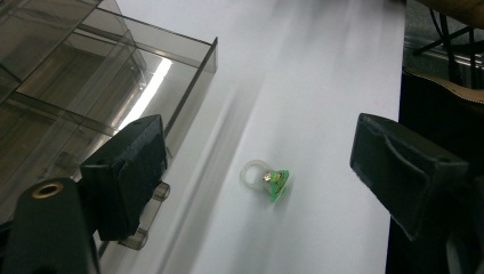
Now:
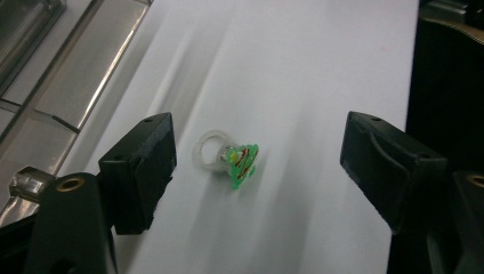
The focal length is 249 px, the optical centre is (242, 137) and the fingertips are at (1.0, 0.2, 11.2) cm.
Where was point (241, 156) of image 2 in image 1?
[279, 177]
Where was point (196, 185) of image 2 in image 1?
[242, 199]
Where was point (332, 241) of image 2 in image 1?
[344, 243]
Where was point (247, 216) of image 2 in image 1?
[281, 222]
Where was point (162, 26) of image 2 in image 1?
[213, 84]
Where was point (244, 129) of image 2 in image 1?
[277, 159]
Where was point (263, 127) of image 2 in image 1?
[291, 158]
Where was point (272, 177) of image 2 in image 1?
[298, 195]
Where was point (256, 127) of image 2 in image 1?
[286, 158]
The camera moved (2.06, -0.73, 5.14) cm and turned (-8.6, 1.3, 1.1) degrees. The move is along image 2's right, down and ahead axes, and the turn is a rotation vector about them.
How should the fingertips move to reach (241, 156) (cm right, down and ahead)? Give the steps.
Match in image 1: (279, 177)
Lens distortion: small
With the camera's turn undone = (279, 177) rotated by (8.6, -1.3, -1.1) degrees = (273, 139)
Parallax in x = 273 - 241 = 32 px
Pixels from centre = 273 - 242 = 31 px
Depth = (focal length × move right - pixels from centre × move ahead) / parallax = (249 × 2.06 - 31 × 5.14) / 32 = (512.94 - 159.34) / 32 = 353.6 / 32 = 11.1 cm
Right of the camera = (x - centre x) × depth / focal length = (241 - 242) × 11.1 / 249 = 0.0 cm
Down from the camera = (y - centre y) × depth / focal length = (156 - 137) × 11.1 / 249 = 0.8 cm
From the fingertips = (right, down, depth) - fingertips = (0.0, 0.8, 11.1) - (1.0, 0.2, 11.2) = (-1.0, 0.6, -0.1) cm
Would closing now pinch that exact spot? yes
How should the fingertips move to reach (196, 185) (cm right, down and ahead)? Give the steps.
Match in image 1: (242, 199)
Lens distortion: small
With the camera's turn undone = (242, 199) rotated by (8.6, -1.3, -1.1) degrees = (237, 161)
Parallax in x = 237 - 196 = 41 px
Pixels from centre = 237 - 242 = -5 px
Depth = (focal length × move right - pixels from centre × move ahead) / parallax = (249 × 2.06 - (-5) × 5.14) / 41 = (512.94 - (-25.7)) / 41 = 538.64 / 41 = 13.1 cm
Right of the camera = (x - centre x) × depth / focal length = (196 - 242) × 13.1 / 249 = -2.4 cm
Down from the camera = (y - centre y) × depth / focal length = (185 - 137) × 13.1 / 249 = 2.5 cm
From the fingertips = (right, down, depth) - fingertips = (-2.4, 2.5, 13.1) - (1.0, 0.2, 11.2) = (-3.4, 2.3, 1.9) cm
Would closing now pinch that exact spot? no
